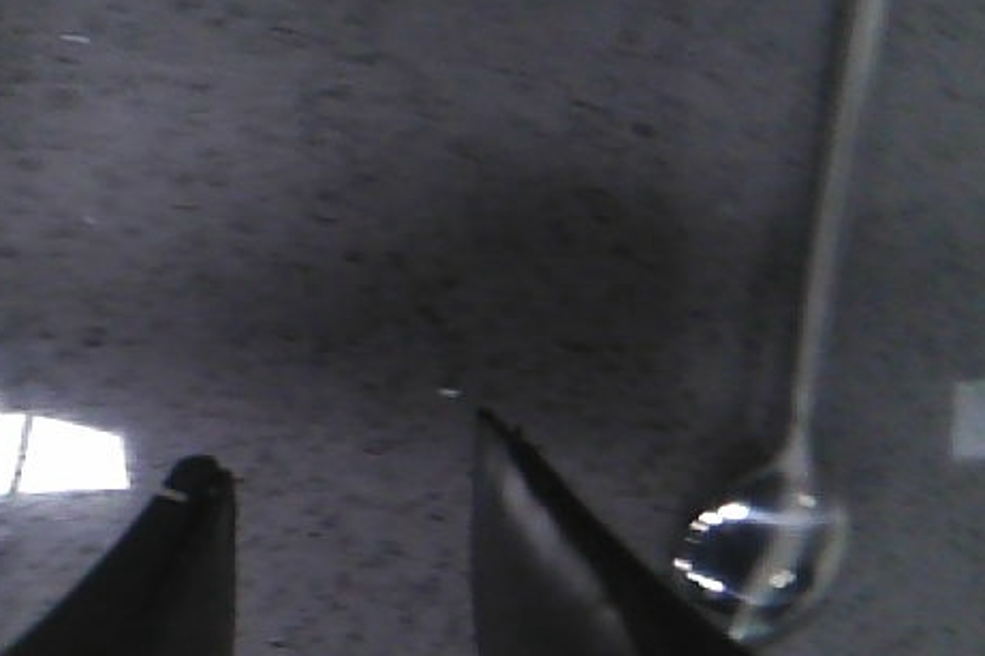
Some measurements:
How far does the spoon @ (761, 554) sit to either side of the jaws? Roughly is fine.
0.09m right
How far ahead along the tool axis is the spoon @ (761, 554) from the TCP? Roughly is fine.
0.10m
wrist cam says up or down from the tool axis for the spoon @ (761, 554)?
down
